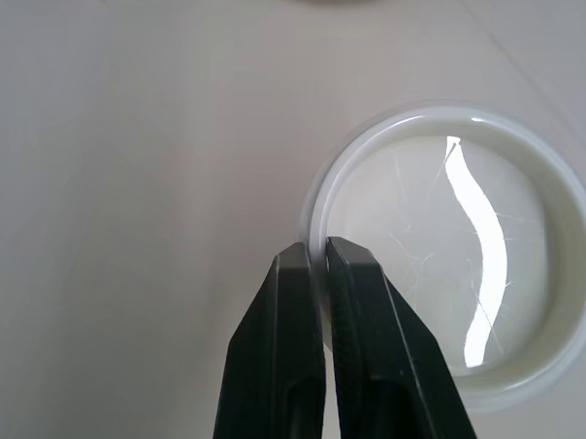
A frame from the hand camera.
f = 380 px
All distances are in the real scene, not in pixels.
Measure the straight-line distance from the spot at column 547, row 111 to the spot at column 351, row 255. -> approximately 26.9 centimetres
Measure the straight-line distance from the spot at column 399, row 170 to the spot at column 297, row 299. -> approximately 5.9 centimetres
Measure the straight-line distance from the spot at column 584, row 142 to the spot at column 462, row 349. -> approximately 24.3 centimetres
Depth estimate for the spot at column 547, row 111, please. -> approximately 27.1 centimetres
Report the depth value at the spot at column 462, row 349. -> approximately 10.3 centimetres
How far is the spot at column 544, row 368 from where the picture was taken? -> approximately 9.3 centimetres
